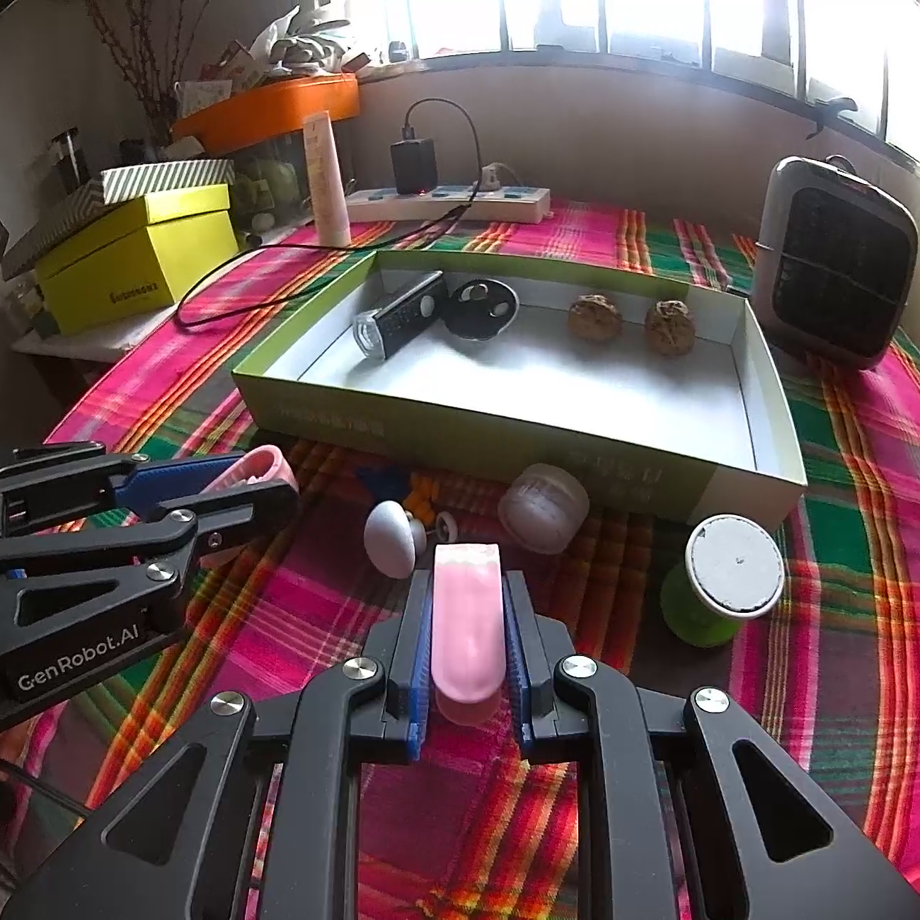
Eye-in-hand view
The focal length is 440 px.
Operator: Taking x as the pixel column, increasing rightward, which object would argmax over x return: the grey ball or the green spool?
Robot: The green spool
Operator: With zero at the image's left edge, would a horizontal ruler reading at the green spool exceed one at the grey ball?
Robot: Yes
